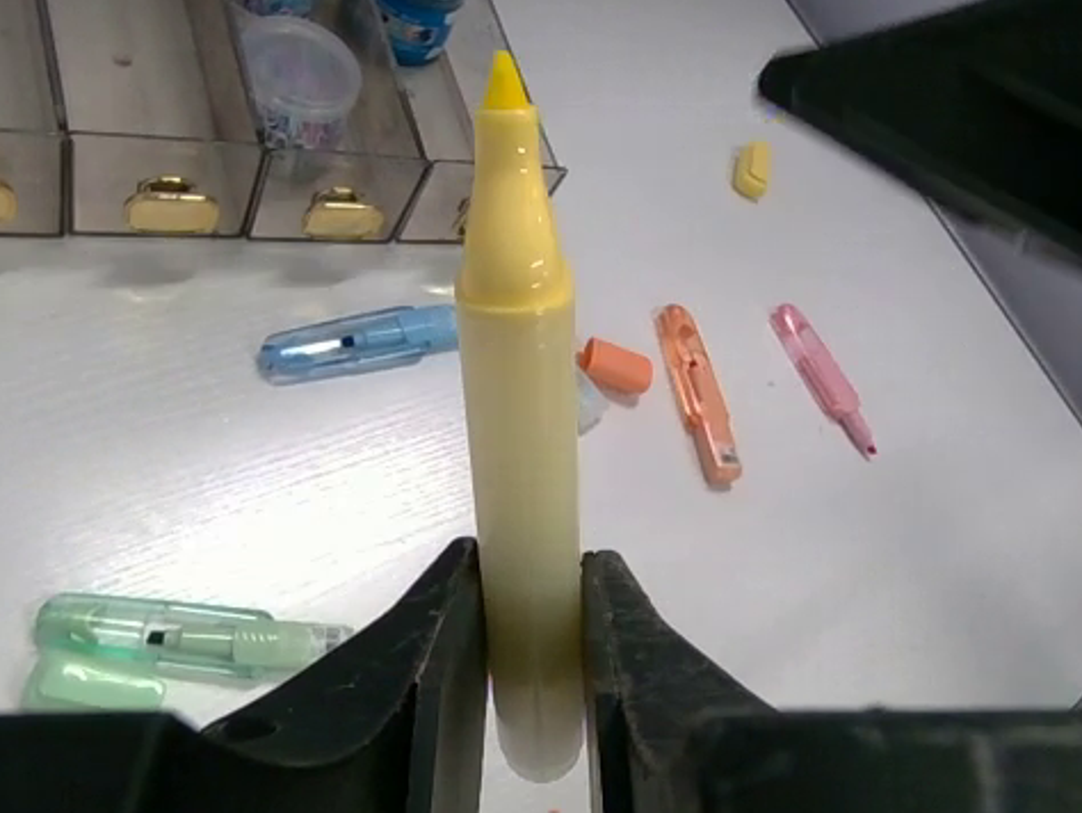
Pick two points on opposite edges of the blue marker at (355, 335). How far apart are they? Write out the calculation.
Actual size ≈ 2.9 cm
Opposite edges: (352, 315), (362, 371)
Size in the image = √((362 − 352)² + (371 − 315)²) = 57 px
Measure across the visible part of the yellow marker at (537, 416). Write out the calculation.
Actual size ≈ 1.3 cm
Opposite edges: (469, 418), (576, 415)
Size in the image = √((576 − 469)² + (418 − 415)²) = 107 px
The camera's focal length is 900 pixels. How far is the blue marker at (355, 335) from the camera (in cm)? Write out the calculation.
Distance = focal length × actual size ÷ size in the image = 900 × 2.9 ÷ 57 = 45.8 cm
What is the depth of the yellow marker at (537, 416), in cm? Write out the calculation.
Distance = focal length × actual size ÷ size in the image = 900 × 1.3 ÷ 107 = 10.9 cm
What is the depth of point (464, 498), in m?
0.44
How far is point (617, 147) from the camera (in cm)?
60.6
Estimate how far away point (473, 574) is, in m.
0.13
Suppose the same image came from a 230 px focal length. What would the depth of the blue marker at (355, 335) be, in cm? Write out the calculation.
Distance = focal length × actual size ÷ size in the image = 230 × 2.9 ÷ 57 = 11.7 cm
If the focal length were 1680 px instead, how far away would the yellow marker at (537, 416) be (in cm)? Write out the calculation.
Distance = focal length × actual size ÷ size in the image = 1680 × 1.3 ÷ 107 = 20.4 cm
